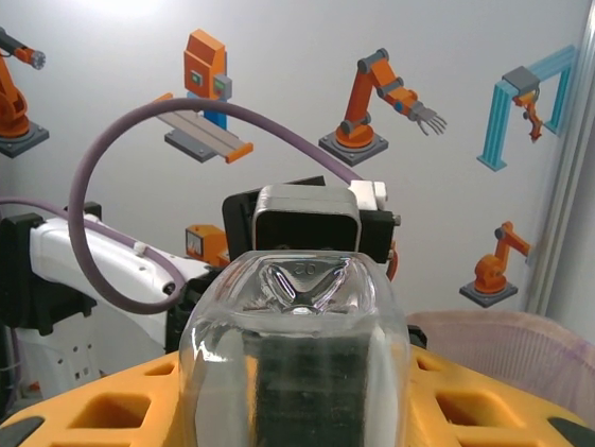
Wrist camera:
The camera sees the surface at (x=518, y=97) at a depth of 742 millimeters.
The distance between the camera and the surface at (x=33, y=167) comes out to 689 millimeters.
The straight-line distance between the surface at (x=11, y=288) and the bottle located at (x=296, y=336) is 431 millimeters.
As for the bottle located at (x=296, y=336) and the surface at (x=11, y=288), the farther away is the surface at (x=11, y=288).
